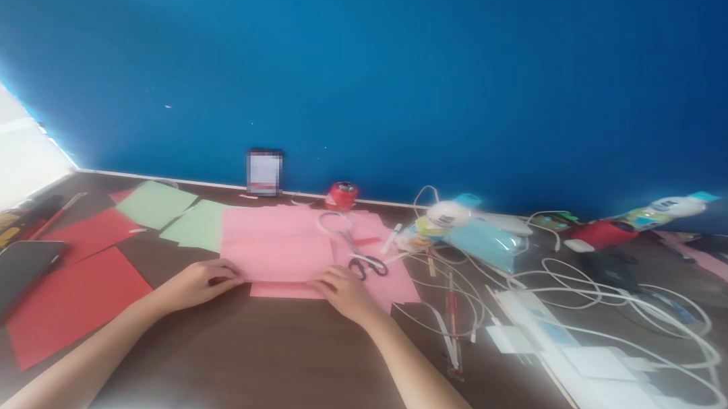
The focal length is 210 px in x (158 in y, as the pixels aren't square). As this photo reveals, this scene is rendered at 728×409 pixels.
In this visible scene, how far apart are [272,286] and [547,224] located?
2.495 ft

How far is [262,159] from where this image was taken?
456mm

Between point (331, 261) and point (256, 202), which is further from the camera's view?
point (256, 202)

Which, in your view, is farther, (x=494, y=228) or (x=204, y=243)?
(x=494, y=228)

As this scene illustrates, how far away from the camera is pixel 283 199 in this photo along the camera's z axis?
0.523 m

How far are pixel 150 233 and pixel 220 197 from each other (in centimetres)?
17.7

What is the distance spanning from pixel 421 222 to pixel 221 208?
42.4 cm

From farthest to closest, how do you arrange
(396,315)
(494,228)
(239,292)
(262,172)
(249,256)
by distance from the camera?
1. (494,228)
2. (262,172)
3. (396,315)
4. (249,256)
5. (239,292)

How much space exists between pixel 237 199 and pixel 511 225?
0.714m

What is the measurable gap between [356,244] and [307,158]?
2.079 feet

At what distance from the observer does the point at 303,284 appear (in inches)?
14.08

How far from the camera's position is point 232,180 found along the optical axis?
22.55 inches

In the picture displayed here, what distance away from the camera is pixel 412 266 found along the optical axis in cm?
49.7

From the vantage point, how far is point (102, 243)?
0.868 ft

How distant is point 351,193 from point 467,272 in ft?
1.033

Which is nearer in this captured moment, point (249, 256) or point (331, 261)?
point (249, 256)

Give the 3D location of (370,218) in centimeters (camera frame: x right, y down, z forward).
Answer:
(1.3, 4.7, 57.4)

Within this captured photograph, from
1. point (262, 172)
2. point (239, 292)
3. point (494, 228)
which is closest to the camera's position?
point (239, 292)

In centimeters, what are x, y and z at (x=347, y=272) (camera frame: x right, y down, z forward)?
(-2.8, 15.0, 37.2)

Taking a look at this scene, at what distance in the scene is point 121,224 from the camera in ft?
0.989

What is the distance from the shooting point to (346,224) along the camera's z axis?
0.521m

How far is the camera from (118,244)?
27.8 cm

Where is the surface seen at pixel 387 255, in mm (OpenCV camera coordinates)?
(43, 140, 489)
